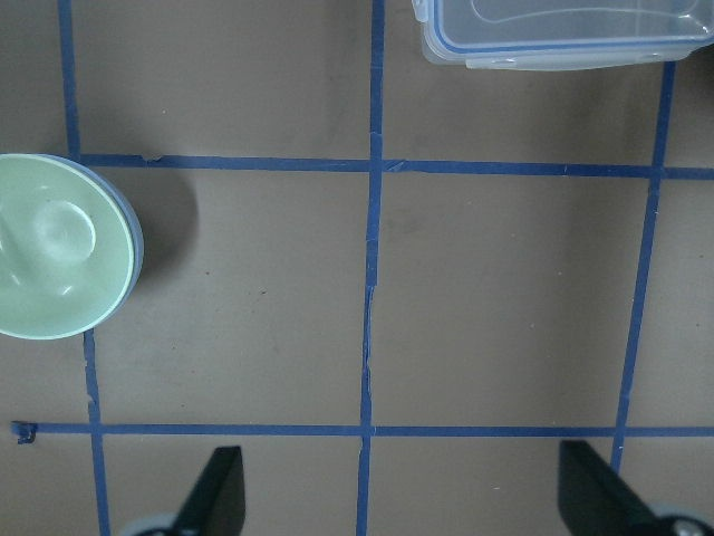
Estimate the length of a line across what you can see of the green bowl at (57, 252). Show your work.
Real span ≈ 12.9 cm
Edges: (71, 161), (71, 335)
Span in pixels = 335 − 161 = 174 px
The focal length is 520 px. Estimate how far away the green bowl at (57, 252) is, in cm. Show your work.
Distance from the camera = focal length × real span / span in pixels = 520 × 12.9 / 174 = 38.6 cm
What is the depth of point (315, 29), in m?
0.41
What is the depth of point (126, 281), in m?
0.39
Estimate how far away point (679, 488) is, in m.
0.50
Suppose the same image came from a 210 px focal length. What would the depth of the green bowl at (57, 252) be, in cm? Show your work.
Distance from the camera = focal length × real span / span in pixels = 210 × 12.9 / 174 = 15.6 cm
